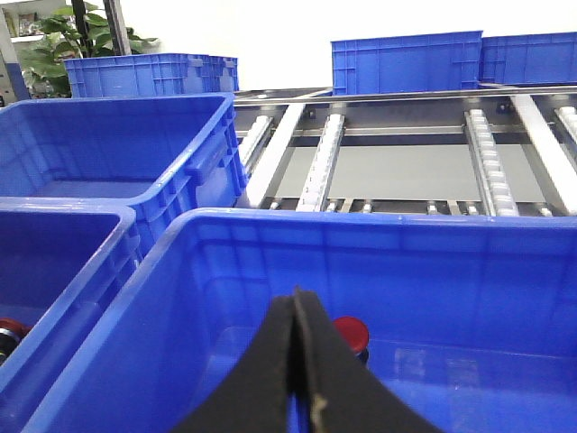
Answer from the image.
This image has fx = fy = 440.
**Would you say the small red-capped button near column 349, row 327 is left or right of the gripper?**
Right.

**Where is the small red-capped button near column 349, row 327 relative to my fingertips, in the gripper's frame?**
Right by 2.1in, down by 6.8in and forward by 9.6in.

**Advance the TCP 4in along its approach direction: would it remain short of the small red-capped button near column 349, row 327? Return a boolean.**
True

